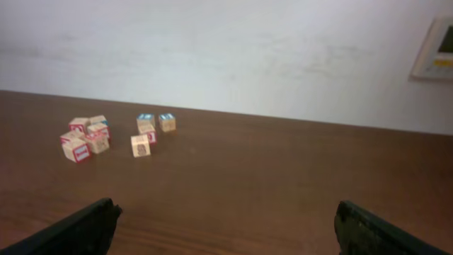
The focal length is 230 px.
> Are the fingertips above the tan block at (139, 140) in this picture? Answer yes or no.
no
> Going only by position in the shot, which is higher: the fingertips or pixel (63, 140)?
pixel (63, 140)
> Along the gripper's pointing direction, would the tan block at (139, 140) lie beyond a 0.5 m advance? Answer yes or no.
no
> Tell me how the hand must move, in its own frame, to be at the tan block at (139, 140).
left 0.164 m; down 0.133 m; forward 0.312 m
